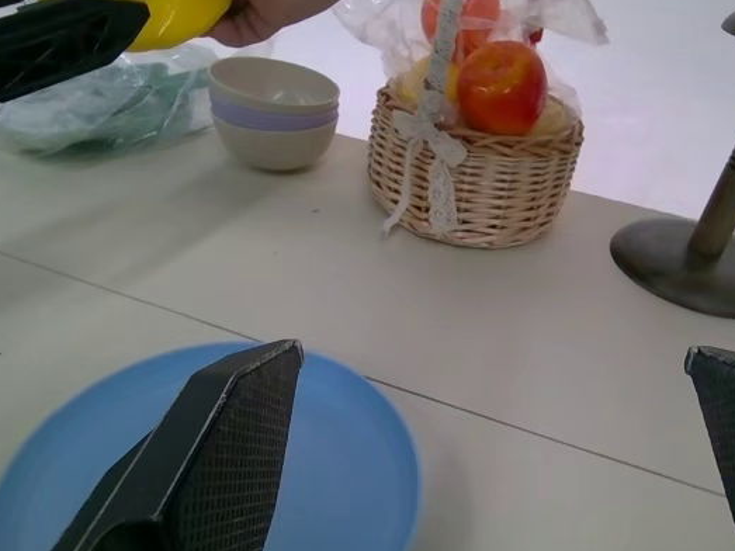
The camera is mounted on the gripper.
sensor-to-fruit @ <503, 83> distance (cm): 42.9
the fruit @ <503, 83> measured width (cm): 6.9
